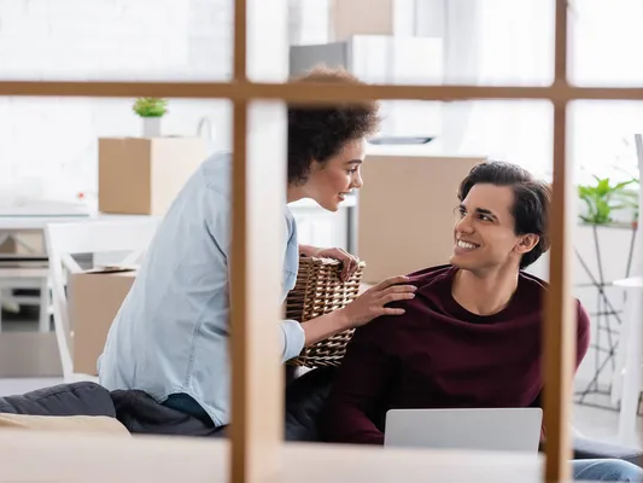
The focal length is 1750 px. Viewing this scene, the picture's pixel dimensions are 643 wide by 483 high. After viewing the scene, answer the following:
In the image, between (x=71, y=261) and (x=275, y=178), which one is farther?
(x=71, y=261)

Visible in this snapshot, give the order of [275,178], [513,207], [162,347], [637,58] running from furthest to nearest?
[637,58] > [513,207] > [162,347] > [275,178]

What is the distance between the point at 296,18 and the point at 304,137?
5.60m

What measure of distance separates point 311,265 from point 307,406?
0.30 m

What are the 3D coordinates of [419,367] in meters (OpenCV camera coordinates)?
(0.20, 0.26, 3.62)

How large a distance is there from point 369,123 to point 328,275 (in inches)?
13.3

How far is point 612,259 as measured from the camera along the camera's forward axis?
7369 millimetres

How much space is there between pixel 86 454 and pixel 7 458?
53 mm

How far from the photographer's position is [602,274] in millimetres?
7434

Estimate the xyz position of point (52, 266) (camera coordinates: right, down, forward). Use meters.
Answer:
(-0.75, 0.07, 4.88)

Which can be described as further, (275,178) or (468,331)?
(468,331)

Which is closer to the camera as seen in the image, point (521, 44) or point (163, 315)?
point (163, 315)

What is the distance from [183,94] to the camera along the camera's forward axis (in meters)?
1.03

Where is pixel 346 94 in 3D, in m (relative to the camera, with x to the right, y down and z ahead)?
(0.01, -0.08, 1.00)

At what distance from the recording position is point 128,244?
5.35 meters

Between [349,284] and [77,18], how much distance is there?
17.1 feet

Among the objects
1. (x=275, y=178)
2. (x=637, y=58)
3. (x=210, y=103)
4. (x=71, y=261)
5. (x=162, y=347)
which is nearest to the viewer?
(x=275, y=178)

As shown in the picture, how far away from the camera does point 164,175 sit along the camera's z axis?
6.08 m

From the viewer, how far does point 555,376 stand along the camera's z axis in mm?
1007

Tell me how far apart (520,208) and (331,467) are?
9.32 ft

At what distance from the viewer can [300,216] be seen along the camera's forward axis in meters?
8.36

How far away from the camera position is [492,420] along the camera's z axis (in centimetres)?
301

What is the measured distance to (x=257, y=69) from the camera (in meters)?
1.14
